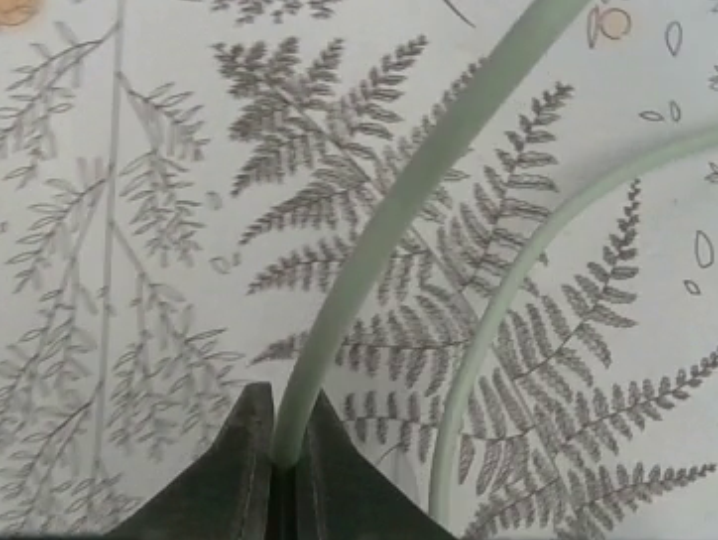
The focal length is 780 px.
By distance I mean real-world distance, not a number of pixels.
### Distance from the point at (556, 402) to the point at (14, 98)? No need to be exact. Tell me briefly.
Looks like 6 inches.

### Guess how far the point at (183, 48) is from the lens. No need to be exact. Tell me briefly.
Approximately 8 inches.

### Give the depth of the point at (36, 370) relative to the camera. No need to be exact. Tell me briefly.
About 8 inches.

### Give the depth of the point at (38, 14) relative to the camera. No need to be exact. Tell me briefly.
Its depth is about 8 inches.

### How far is the point at (556, 402) from where the picture was taken? No need to be exact. Tell me briefly.
7 inches from the camera.

### Range to the point at (375, 183)? No need to be exact. Tell me briefly.
Depth: 8 inches.

